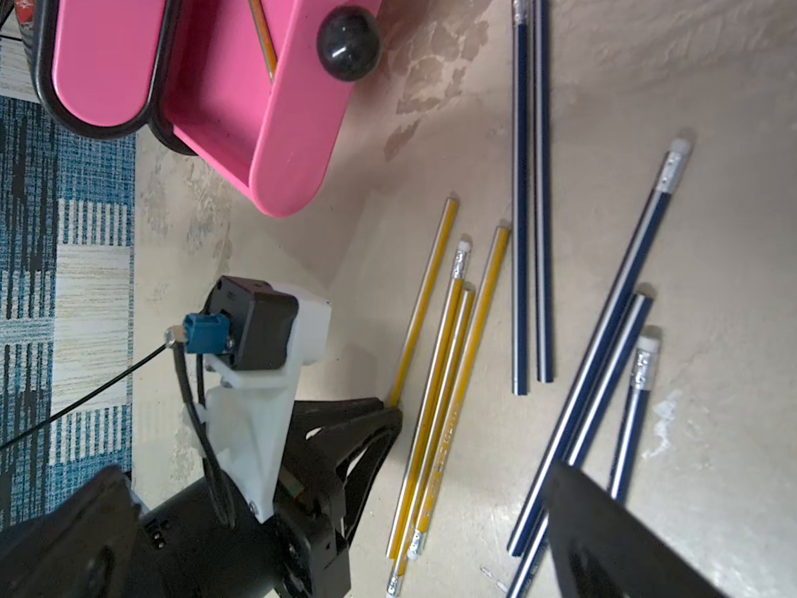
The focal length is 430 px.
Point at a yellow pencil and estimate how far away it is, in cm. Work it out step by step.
Location: (500, 232)
Endpoints: (413, 557), (504, 225)
Span in pixels = √((504 − 413)² + (557 − 225)²) = 344 px
Real span ≈ 19.3 cm
Distance = focal length × real span / span in pixels = 430 × 19.3 / 344 = 24.1 cm
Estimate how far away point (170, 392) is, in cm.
58.2
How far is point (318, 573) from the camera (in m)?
0.180
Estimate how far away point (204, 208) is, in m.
0.516
